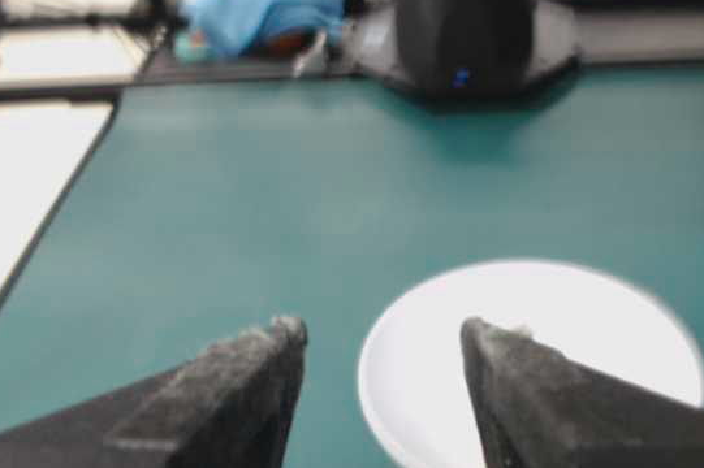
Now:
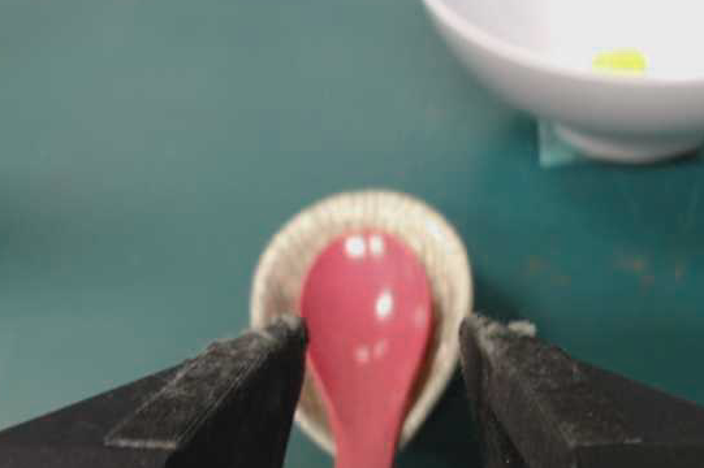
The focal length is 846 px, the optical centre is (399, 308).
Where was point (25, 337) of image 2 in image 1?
out of view
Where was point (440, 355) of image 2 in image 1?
out of view
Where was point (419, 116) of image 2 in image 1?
[369, 464]
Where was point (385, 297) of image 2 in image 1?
out of view
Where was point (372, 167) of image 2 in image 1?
out of view
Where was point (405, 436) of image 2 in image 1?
out of view
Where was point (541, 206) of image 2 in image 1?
out of view
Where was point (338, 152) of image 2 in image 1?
out of view
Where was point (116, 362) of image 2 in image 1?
out of view
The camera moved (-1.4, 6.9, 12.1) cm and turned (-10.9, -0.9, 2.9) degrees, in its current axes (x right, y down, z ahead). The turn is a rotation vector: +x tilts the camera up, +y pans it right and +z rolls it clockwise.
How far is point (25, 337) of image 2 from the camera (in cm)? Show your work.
Same point in image 1: out of view, so can't triangulate
Estimated depth ≈ 27.6 cm
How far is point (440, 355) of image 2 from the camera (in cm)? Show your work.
Same point in image 1: out of view, so can't triangulate
Estimated depth ≈ 22.4 cm
